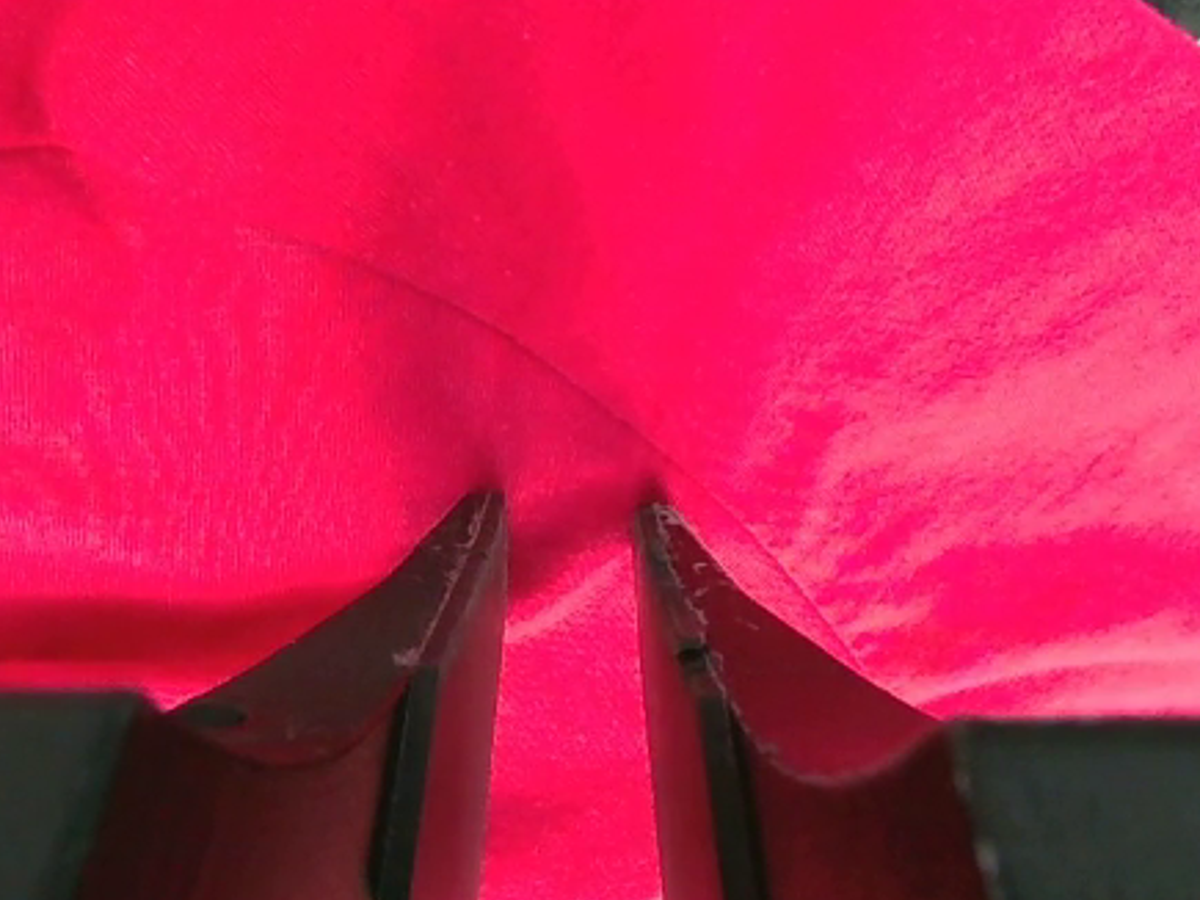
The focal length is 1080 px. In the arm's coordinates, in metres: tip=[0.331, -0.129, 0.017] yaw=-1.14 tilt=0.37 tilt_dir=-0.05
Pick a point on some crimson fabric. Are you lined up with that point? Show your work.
Crimson fabric: pixel (263, 136)
Where the gripper would land: (569, 527)
Gap right in the picture ≈ -0.034 m
Gap up in the picture ≈ 0.055 m
Picture right, in the arm's axes = (cos(yaw), sin(yaw)) = (cos(-1.14), sin(-1.14)) = (0.418, -0.909)
Picture up, in the arm's axes = (-sin(yaw), cos(yaw)) = (0.909, 0.418)
Move = gap right × picture right + gap up × picture up = -0.034 × (0.418, -0.909) + 0.055 × (0.909, 0.418) = (0.036, 0.054) m
Target = tip + move = (0.331, -0.129) + (0.036, 0.054) = (0.367, -0.075) m
Length of the move = √(0.036² + 0.054²) = 0.065 m
Lined up (within 0.02 m)? 0.065 ≥ 0.02, so no
